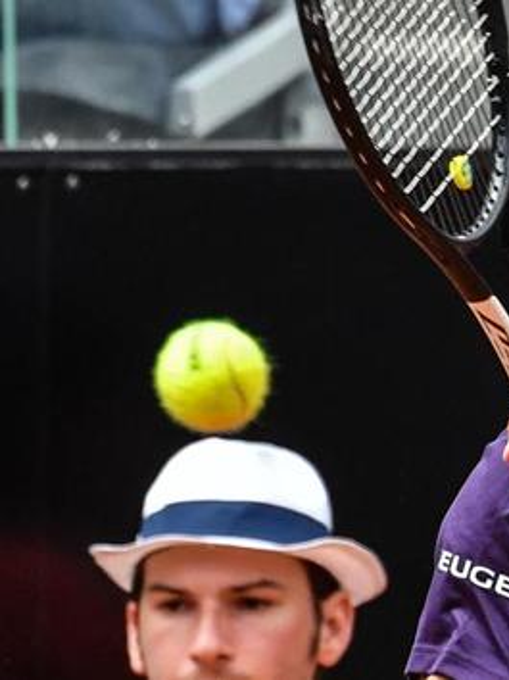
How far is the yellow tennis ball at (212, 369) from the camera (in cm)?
804.7
